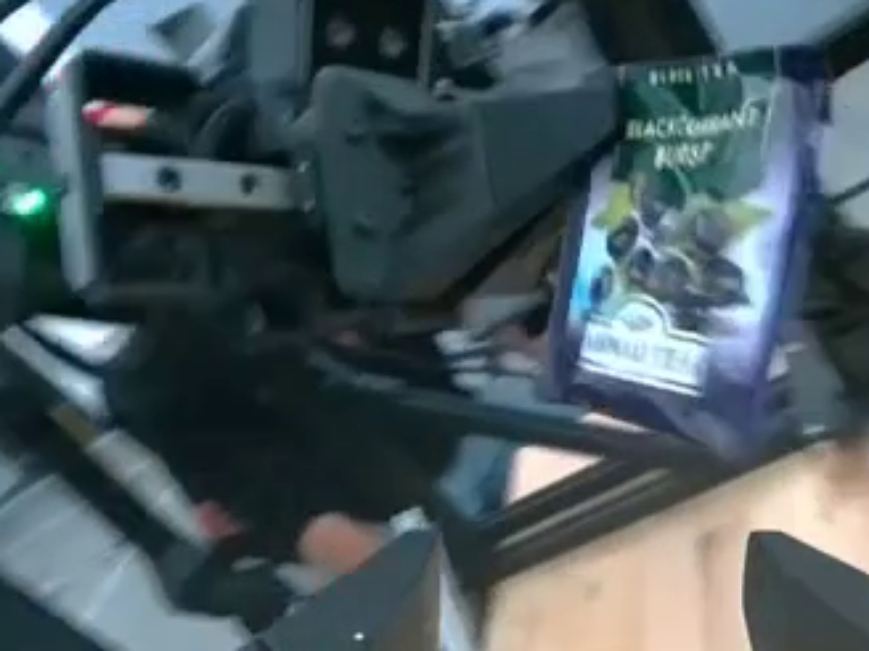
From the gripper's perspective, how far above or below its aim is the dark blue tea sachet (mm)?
33 millimeters up
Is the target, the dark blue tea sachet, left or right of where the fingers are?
Right
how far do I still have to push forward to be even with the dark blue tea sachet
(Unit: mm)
82 millimeters
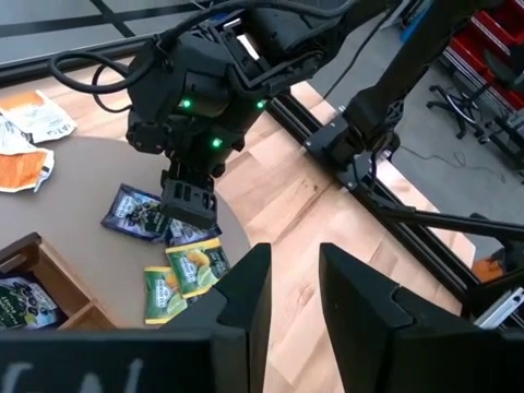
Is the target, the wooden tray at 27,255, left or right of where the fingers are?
Left
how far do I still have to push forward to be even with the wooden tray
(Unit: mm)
182 millimeters
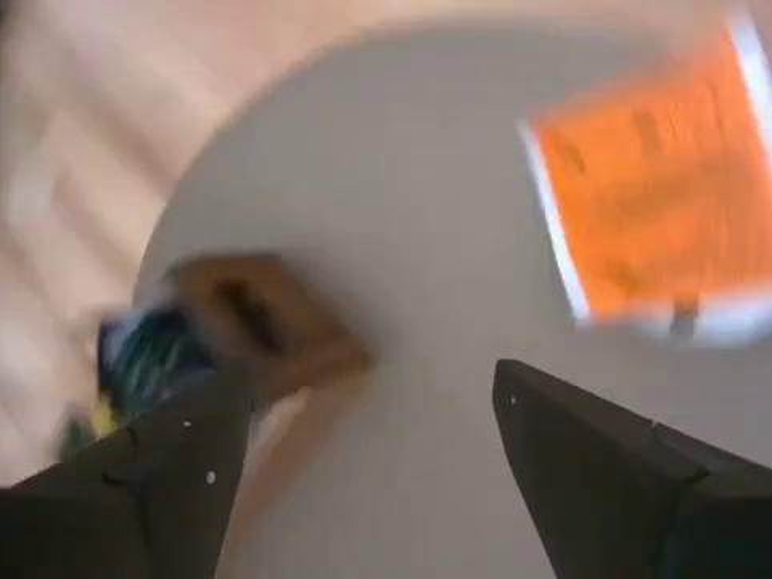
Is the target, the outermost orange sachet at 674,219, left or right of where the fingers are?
Right
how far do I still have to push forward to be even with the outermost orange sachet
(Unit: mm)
48 millimeters
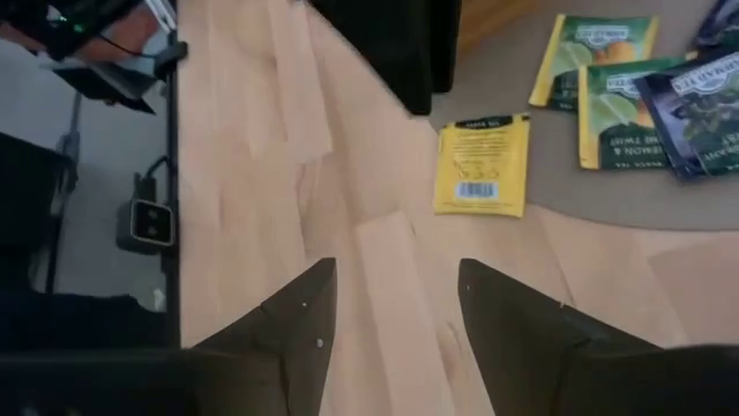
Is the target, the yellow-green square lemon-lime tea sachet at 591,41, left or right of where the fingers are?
Right
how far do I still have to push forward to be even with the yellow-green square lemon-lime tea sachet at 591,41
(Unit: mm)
196 millimeters
